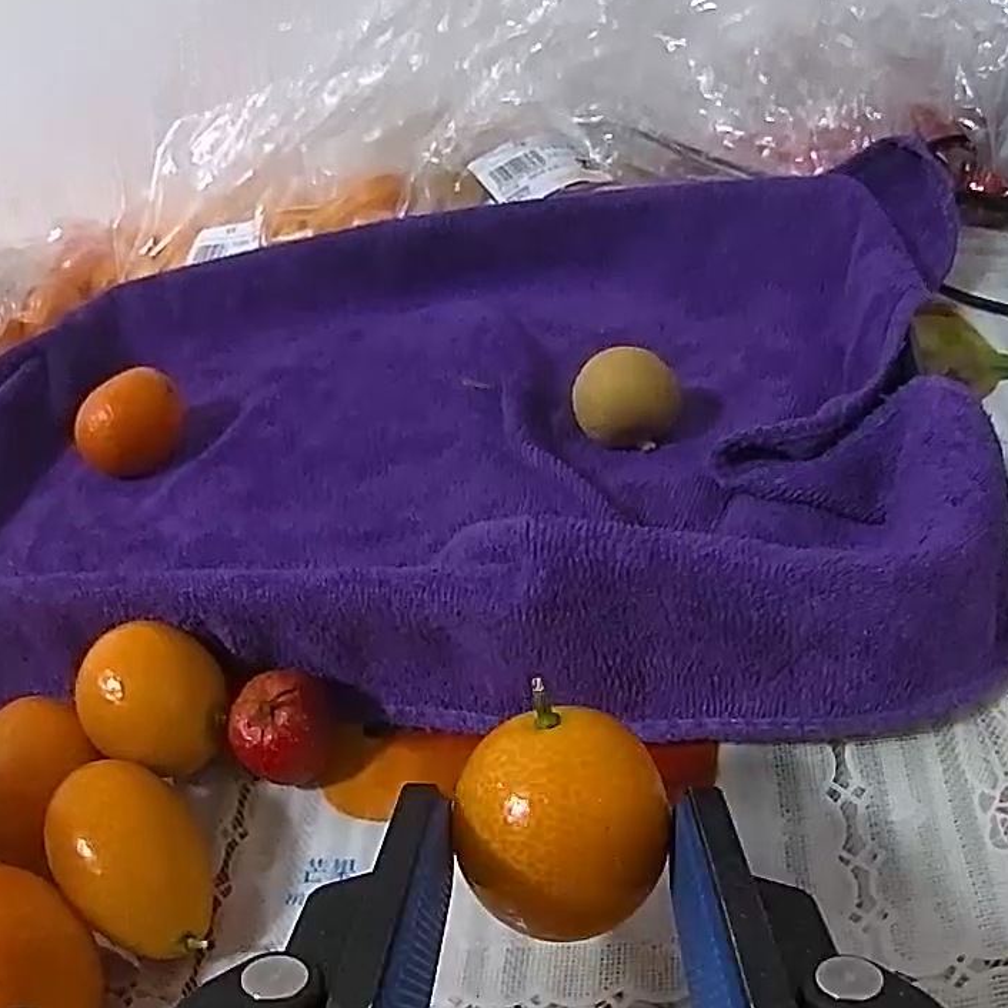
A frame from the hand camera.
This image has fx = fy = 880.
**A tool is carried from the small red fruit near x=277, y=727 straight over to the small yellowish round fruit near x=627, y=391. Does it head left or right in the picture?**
right

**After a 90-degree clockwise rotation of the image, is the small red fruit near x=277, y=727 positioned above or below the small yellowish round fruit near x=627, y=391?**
above

